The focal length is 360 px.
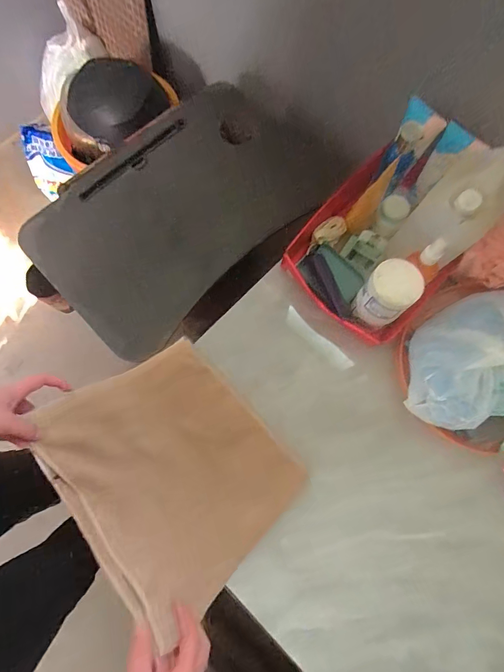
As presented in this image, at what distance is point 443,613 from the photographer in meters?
0.562

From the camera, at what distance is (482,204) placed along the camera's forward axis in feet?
1.639

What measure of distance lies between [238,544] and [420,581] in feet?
0.985

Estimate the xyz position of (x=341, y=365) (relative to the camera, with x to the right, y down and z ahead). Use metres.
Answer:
(0.163, 0.053, 0.661)

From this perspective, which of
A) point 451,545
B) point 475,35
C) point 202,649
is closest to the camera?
point 202,649

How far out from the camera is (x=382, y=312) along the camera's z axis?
58.4 centimetres

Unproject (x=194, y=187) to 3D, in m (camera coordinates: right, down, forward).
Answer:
(-0.122, -0.318, 0.773)

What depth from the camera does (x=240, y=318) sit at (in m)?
0.685

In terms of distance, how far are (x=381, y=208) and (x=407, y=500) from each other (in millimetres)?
519

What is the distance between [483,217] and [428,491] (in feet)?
1.425

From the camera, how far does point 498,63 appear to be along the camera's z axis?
1.694 ft

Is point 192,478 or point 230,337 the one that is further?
point 230,337

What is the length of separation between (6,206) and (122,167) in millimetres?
964

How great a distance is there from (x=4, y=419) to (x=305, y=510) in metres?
0.458

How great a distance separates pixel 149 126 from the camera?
82.9 centimetres

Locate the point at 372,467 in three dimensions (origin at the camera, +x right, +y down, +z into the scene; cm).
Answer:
(20.4, 22.2, 61.0)

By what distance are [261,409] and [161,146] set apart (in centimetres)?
58.3

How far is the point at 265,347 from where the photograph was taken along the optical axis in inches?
26.77

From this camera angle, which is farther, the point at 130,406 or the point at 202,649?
the point at 130,406

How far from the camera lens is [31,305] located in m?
1.263

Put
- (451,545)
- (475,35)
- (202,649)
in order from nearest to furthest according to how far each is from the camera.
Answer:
1. (202,649)
2. (475,35)
3. (451,545)

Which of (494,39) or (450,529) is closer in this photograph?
(494,39)

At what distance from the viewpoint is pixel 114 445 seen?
548 millimetres
